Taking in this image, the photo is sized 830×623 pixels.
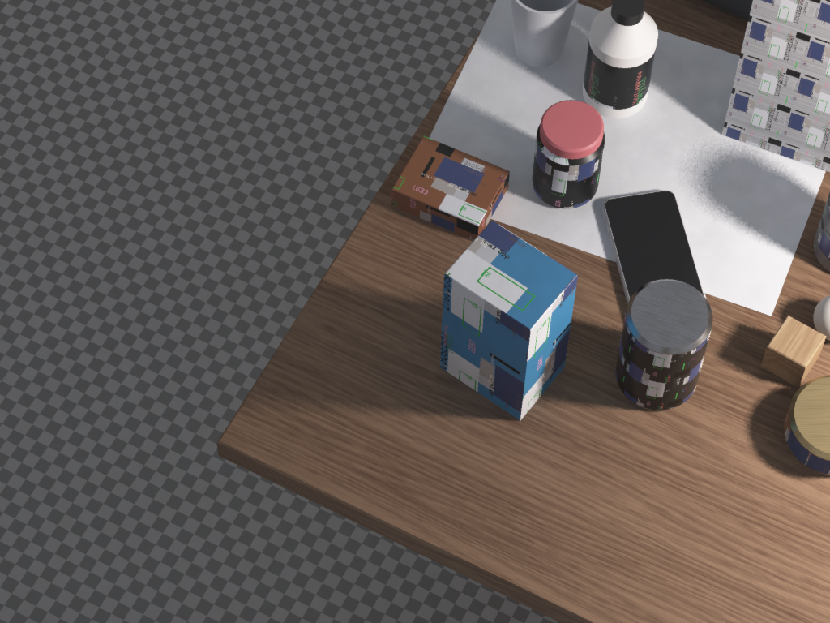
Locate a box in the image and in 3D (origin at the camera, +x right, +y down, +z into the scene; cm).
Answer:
(506, 319), at (7.6, 0.6, 181.4)

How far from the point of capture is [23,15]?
3.01 m

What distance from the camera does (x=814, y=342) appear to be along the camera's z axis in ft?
6.36

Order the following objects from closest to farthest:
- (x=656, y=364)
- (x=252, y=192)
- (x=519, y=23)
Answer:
(x=656, y=364) → (x=519, y=23) → (x=252, y=192)

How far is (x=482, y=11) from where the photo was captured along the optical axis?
3021mm

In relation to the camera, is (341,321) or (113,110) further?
(113,110)

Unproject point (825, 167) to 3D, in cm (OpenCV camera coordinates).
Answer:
(38.7, -13.6, 207.3)

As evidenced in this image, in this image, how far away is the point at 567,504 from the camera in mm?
1900

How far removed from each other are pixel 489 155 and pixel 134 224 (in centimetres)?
87.4

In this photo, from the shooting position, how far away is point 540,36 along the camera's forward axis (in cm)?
208.3

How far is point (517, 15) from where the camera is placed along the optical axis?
6.798 ft

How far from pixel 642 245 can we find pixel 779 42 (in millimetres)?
223

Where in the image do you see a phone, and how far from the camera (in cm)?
(650,240), 202.7 cm

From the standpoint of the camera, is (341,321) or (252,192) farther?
(252,192)

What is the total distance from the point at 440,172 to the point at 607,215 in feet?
0.53

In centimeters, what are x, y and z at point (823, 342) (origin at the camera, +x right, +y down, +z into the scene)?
(36.3, 2.8, 195.4)

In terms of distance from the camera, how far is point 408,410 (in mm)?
1945

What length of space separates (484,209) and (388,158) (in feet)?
2.93

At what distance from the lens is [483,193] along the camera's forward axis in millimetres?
2026
